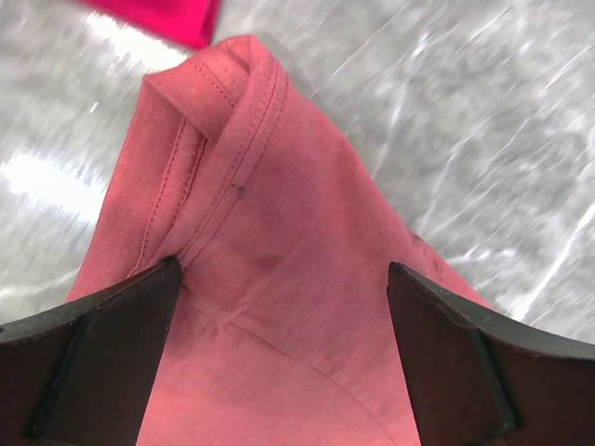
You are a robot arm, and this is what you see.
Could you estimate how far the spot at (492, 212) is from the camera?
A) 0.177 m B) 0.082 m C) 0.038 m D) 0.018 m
A) 0.177 m
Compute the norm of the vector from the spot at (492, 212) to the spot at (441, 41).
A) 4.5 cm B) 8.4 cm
B) 8.4 cm
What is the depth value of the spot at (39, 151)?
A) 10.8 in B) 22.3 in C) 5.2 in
C) 5.2 in
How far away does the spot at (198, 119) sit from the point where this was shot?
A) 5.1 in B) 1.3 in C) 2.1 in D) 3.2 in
A) 5.1 in
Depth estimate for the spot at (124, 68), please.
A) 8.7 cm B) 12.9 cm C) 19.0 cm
B) 12.9 cm
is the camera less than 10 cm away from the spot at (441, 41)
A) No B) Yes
A) No
